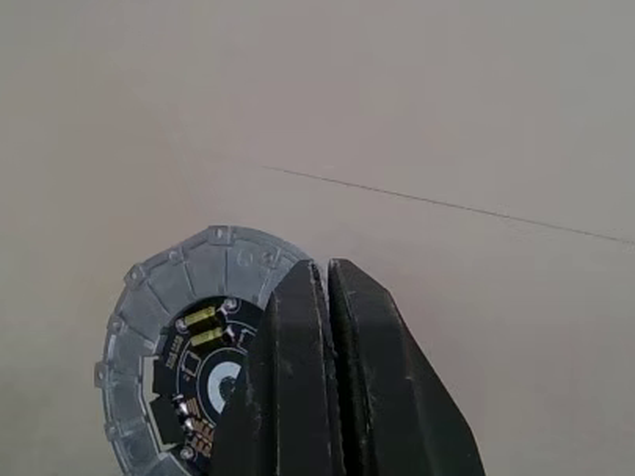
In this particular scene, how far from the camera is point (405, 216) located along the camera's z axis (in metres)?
0.26

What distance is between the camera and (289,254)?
0.15m

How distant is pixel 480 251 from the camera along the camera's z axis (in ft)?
0.80

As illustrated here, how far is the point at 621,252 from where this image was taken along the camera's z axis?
0.759 feet

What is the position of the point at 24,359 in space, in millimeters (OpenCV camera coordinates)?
(-126, 52, 260)

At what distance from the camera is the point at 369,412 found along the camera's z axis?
0.227 ft

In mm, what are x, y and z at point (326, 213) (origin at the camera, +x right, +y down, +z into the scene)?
(4, -11, 269)

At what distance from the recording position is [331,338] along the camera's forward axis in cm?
8.2

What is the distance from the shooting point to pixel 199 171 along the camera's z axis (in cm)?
30.4

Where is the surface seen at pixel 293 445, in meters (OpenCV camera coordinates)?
(-0.002, 0.021, 0.064)

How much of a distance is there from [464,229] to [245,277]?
4.82 inches

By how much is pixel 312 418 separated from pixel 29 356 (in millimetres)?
232

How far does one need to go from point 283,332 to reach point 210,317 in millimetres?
85

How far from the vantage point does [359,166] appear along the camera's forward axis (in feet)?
0.92

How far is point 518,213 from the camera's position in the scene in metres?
0.25

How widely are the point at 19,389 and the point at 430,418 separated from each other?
23.1 centimetres
